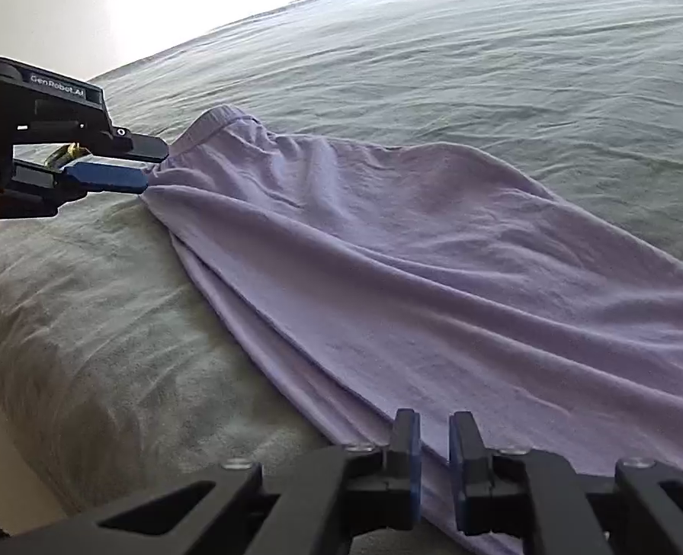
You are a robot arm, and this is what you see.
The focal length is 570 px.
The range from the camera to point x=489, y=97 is 46 cm.
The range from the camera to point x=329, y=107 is 52 cm.
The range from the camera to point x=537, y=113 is 41 cm.
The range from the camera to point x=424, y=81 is 53 cm.
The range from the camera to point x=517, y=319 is 21 cm.
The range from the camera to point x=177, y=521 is 8 cm.
